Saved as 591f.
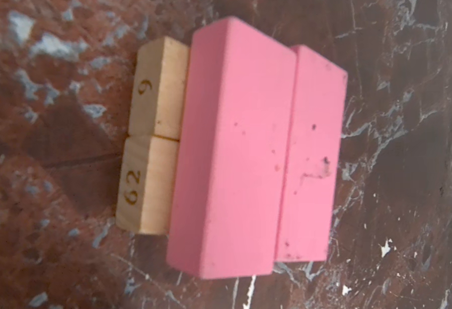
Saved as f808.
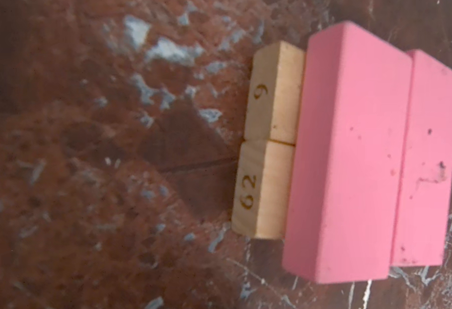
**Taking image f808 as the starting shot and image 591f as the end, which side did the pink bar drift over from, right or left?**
right

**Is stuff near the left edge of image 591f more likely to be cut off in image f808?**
no

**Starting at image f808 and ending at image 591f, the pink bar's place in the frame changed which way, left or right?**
left

